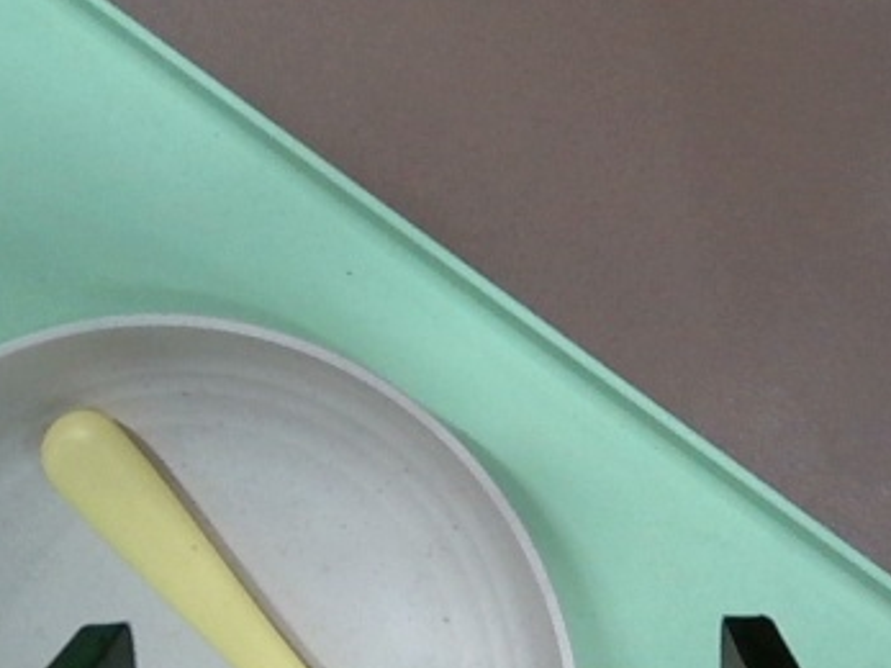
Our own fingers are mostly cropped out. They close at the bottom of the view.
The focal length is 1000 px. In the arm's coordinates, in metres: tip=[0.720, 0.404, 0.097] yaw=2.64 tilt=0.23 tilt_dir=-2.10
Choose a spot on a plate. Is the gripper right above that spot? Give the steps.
Plate: at (391, 507)
Where the gripper would land: (450, 552)
Offset right in the picture ≈ -0.015 m
Offset up in the picture ≈ 0.011 m
Picture right, in the arm's axes = (cos(yaw), sin(yaw)) = (cos(2.64), sin(2.64)) = (-0.877, 0.481)
Picture up, in the arm's axes = (-sin(yaw), cos(yaw)) = (-0.481, -0.877)
Move = offset right · picture right + offset up · picture up = -0.015 · (-0.877, 0.481) + 0.011 · (-0.481, -0.877) = (0.008, -0.017) m
Goal = tip + move = (0.720, 0.404) + (0.008, -0.017) = (0.728, 0.387) m
Distance to move = √(0.008² + (-0.017)²) = 0.019 m
Lined up (within 0.02 m)? 0.019 < 0.02, so yes
